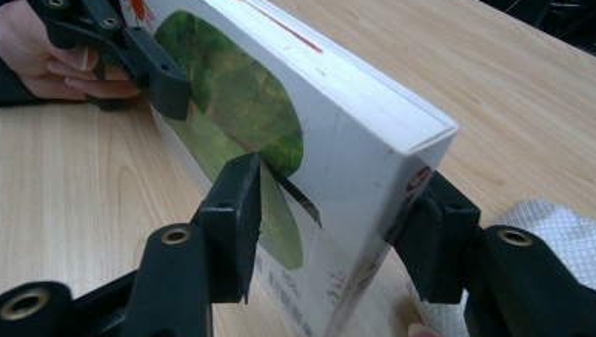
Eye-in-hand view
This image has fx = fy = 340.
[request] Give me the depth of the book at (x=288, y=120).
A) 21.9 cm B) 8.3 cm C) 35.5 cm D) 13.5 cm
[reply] B) 8.3 cm
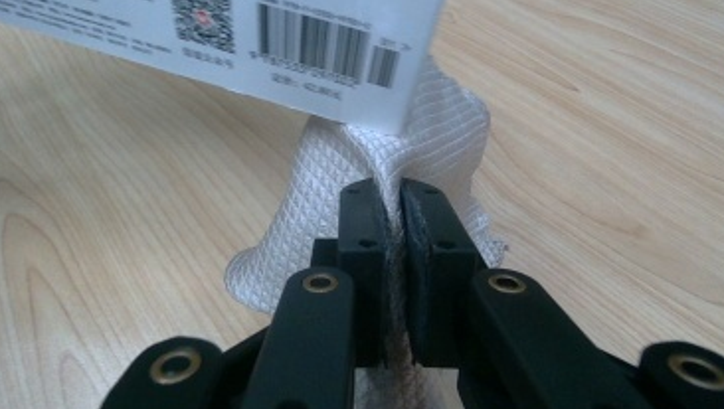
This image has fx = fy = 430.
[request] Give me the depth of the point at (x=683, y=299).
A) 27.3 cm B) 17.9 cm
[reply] B) 17.9 cm
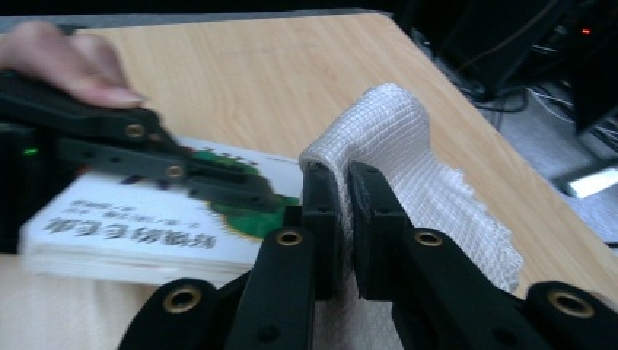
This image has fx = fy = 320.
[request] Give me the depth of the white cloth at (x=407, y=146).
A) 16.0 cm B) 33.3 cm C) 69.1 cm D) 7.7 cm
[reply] A) 16.0 cm
